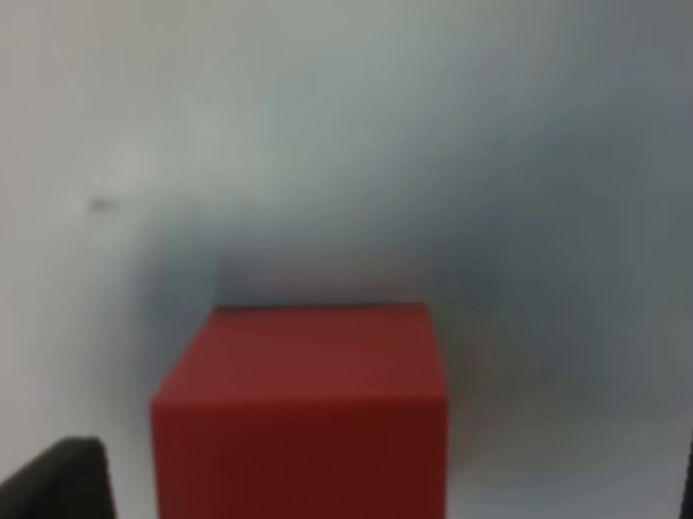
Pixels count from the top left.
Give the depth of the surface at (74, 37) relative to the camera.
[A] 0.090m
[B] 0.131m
B

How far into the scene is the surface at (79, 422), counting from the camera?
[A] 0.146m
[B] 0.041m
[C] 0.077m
A

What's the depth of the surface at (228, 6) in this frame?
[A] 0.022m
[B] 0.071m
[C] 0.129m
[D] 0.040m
C

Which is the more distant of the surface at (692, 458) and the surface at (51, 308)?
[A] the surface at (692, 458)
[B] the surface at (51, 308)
B

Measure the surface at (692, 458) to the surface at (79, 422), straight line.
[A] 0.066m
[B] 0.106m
B

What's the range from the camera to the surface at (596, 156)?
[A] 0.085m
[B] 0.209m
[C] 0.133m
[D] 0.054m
C

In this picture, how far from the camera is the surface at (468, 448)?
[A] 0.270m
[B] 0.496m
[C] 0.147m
C

